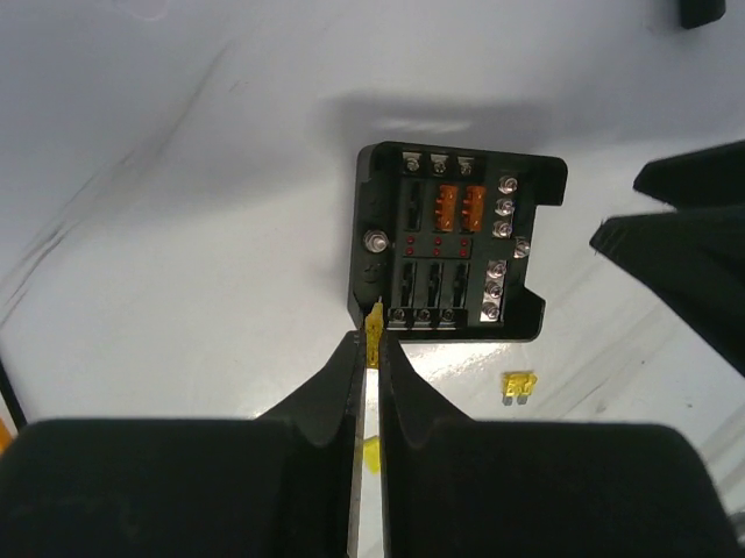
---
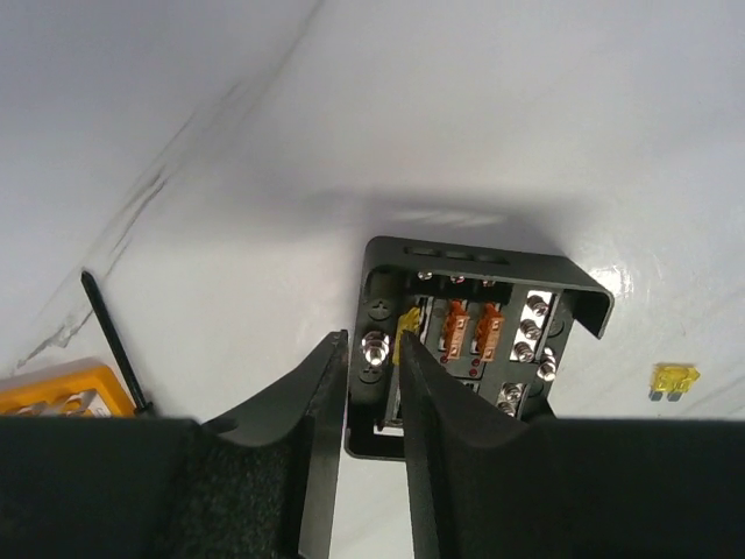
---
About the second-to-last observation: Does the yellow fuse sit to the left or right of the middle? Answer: right
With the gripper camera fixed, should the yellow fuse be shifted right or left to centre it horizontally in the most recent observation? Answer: left
